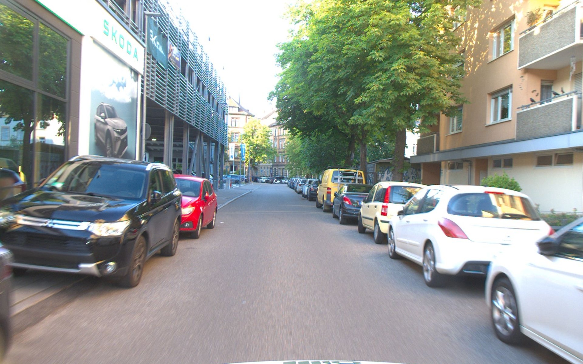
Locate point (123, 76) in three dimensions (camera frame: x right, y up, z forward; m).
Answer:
(-5.72, 3.22, 16.19)

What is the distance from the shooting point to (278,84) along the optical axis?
36924mm

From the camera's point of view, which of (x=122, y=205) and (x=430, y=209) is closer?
(x=122, y=205)

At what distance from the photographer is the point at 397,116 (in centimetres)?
1807

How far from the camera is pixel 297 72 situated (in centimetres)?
2598

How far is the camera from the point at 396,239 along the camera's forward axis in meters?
9.78

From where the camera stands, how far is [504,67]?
21.1 meters

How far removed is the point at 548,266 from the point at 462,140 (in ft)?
73.2

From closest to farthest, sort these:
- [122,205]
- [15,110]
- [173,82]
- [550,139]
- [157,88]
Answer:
[122,205] < [550,139] < [157,88] < [173,82] < [15,110]

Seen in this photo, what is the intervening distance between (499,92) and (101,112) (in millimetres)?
16773

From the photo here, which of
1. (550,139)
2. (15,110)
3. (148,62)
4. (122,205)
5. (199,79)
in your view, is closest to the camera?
(122,205)

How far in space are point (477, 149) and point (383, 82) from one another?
7.30 m

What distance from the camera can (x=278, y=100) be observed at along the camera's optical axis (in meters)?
38.5

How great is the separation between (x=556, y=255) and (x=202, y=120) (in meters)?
33.4

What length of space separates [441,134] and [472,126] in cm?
460

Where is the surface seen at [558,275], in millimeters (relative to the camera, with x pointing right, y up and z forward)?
(2174, -760, 4061)

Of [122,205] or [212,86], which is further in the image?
[212,86]

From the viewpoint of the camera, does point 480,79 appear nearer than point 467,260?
No

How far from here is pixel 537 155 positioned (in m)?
18.5

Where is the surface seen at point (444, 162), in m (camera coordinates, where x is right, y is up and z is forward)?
(8.62, 0.94, 28.40)

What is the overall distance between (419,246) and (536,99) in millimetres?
13814

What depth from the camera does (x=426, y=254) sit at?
25.3 feet

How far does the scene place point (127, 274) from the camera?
6.41 meters
